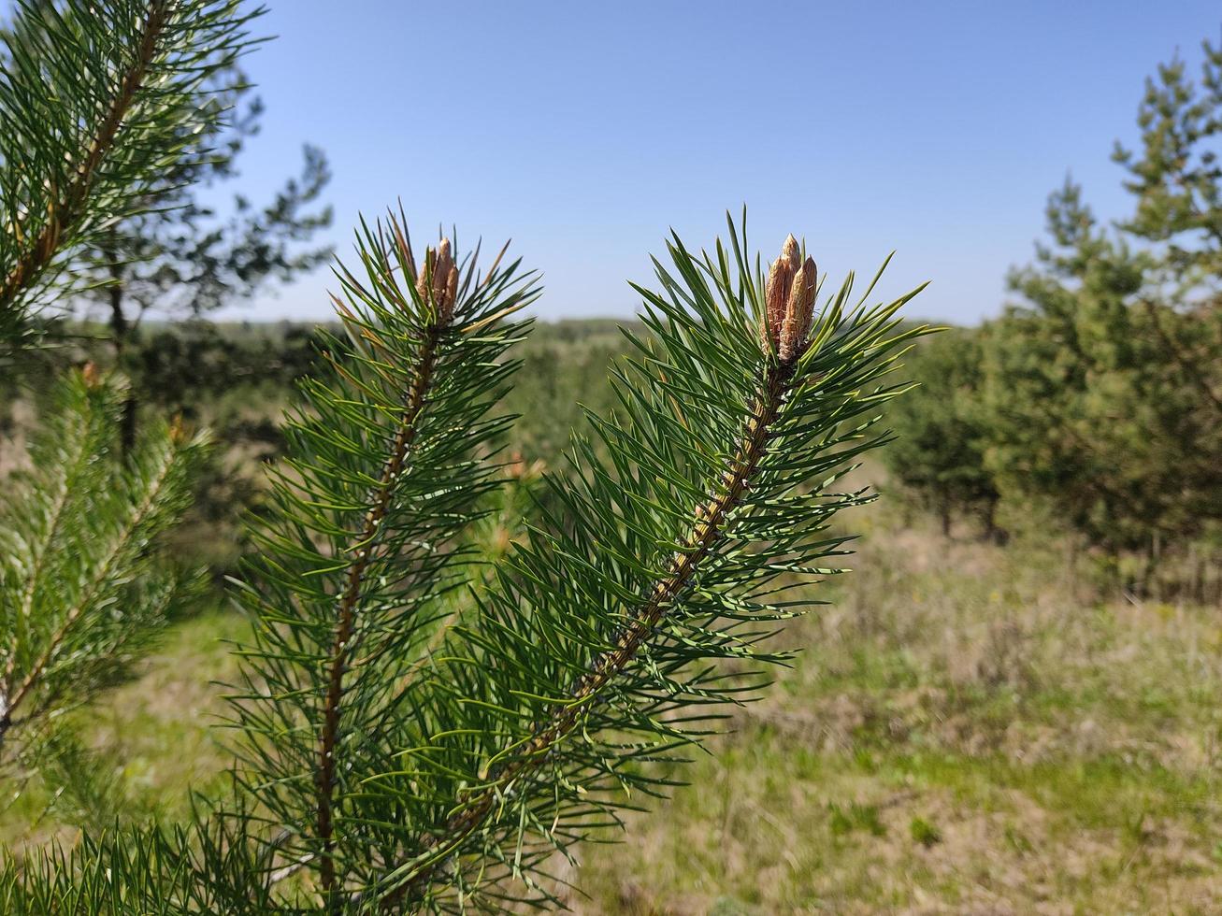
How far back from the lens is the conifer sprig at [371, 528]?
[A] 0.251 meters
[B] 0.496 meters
[A]
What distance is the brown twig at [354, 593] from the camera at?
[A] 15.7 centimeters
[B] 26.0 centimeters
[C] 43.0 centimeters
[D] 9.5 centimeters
[B]
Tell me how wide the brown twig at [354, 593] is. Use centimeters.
0.5 centimeters.
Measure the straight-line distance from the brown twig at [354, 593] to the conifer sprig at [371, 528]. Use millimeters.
26 millimeters.
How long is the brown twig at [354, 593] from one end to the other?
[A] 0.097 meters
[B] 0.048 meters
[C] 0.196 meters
[C]
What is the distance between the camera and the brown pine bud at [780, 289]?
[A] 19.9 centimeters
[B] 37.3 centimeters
[A]
